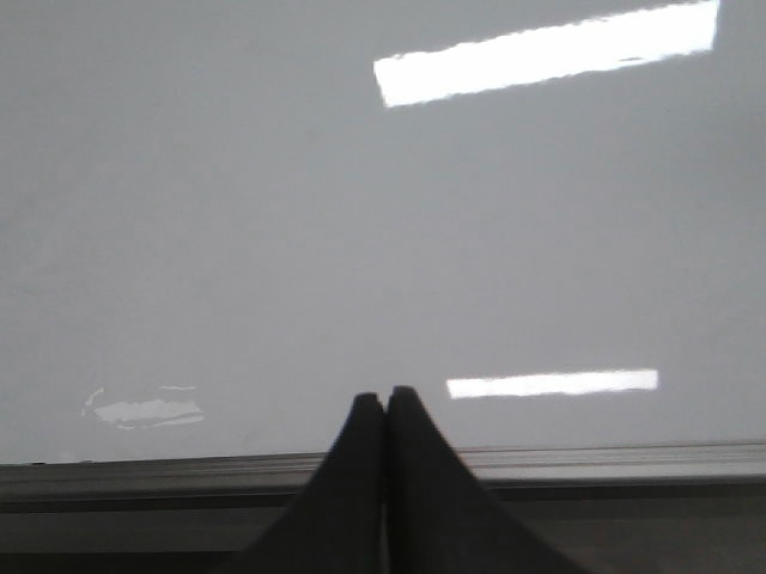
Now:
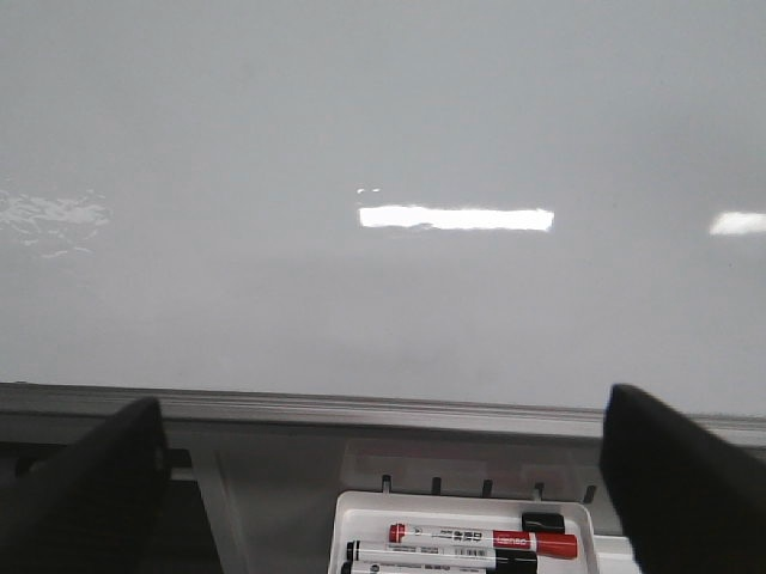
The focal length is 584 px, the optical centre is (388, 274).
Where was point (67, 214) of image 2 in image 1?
[148, 285]
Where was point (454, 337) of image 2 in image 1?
[542, 368]
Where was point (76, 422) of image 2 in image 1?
[140, 505]
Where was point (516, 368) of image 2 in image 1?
[622, 399]
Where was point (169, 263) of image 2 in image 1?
[239, 320]
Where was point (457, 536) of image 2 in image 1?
out of view
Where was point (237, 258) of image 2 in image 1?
[305, 308]
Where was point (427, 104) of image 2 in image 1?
[481, 138]
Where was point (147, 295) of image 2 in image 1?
[217, 355]
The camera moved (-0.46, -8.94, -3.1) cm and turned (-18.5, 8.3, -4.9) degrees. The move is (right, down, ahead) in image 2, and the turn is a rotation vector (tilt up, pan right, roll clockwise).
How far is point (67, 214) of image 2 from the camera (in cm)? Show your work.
Same point in image 1: (148, 285)
Lens distortion: small
Without the rotation = (148, 285) rotated by (18.5, -8.3, 4.9) degrees = (33, 56)
Disparity in y = 56 - 214 = -158 px
Pixels from centre = 56 - 274 = -218 px
Depth = (focal length * move down - pixels from centre * move ahead) / disparity = (584 * (-8.94) - (-218) * (-3.1)) / (-158) = (-5220.96 - 675.8) / (-158) = -5896.76 / (-158) = 37.3 cm
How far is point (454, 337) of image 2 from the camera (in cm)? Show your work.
Same point in image 1: (542, 368)
Lens distortion: small
Without the rotation = (542, 368) rotated by (18.5, -8.3, 4.9) degrees = (453, 187)
Disparity in y = 187 - 337 = -150 px
Pixels from centre = 187 - 274 = -87 px
Depth = (focal length * move down - pixels from centre * move ahead) / disparity = (584 * (-8.94) - (-87) * (-3.1)) / (-150) = (-5220.96 - 269.7) / (-150) = -5490.66 / (-150) = 36.6 cm
